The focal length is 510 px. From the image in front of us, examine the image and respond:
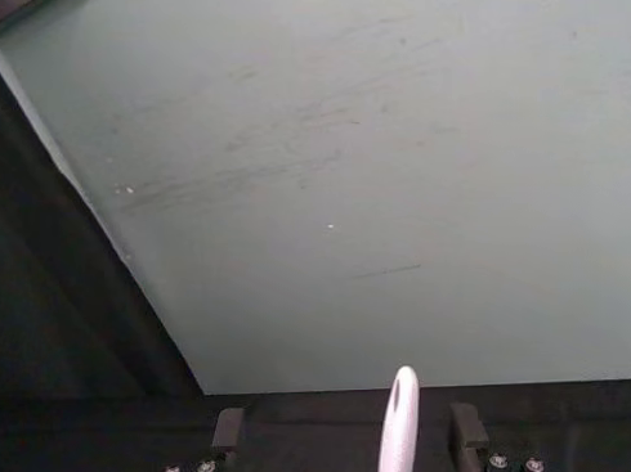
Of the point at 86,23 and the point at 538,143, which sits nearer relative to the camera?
the point at 538,143

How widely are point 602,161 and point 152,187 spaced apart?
2.138 feet

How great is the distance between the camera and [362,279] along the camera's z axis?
2.580ft

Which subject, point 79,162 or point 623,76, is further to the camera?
point 79,162

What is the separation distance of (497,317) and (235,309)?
1.457 feet

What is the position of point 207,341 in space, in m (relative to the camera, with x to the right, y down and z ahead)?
(-0.208, 0.204, 0.978)

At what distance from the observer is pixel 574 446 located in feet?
1.092

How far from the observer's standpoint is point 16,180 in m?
0.821

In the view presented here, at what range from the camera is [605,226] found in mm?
625

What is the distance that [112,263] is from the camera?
2.947 ft

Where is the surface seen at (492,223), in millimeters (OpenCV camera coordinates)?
(234, -17, 672)

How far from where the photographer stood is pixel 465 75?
59.4 centimetres

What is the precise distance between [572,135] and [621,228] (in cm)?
13.6

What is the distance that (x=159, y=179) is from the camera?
0.823 meters

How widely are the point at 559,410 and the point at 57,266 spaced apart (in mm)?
815

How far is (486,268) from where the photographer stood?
0.707m

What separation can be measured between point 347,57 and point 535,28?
21.5 centimetres

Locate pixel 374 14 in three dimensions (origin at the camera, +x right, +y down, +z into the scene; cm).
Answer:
(6.9, -26.1, 59.5)

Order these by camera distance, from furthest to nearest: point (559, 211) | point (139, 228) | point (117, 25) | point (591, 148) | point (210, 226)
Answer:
point (139, 228) → point (210, 226) → point (117, 25) → point (559, 211) → point (591, 148)

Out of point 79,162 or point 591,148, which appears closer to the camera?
point 591,148

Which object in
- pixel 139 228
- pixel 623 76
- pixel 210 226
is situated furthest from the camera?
pixel 139 228

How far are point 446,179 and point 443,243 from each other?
0.097 metres

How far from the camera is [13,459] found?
587 mm
